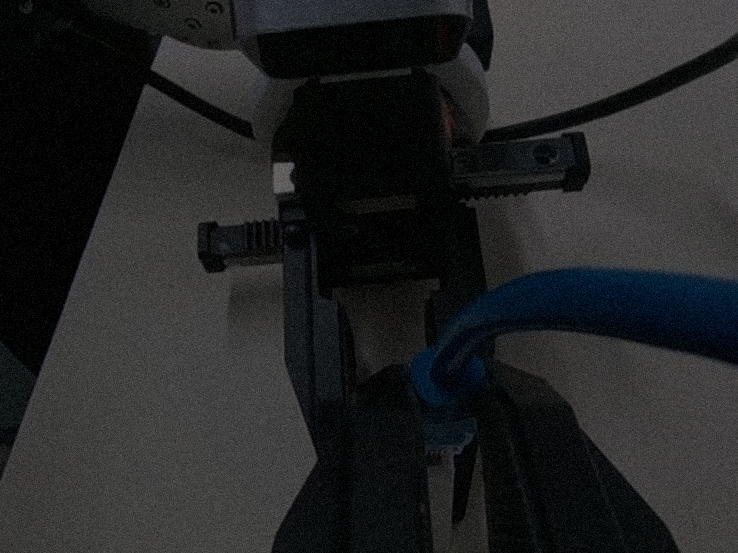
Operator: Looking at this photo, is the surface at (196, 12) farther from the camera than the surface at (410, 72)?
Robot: yes
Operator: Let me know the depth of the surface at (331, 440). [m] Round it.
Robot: 0.08
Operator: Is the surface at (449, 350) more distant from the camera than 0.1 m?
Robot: no
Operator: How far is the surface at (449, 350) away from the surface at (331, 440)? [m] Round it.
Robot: 0.02
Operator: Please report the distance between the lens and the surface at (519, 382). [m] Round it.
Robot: 0.08
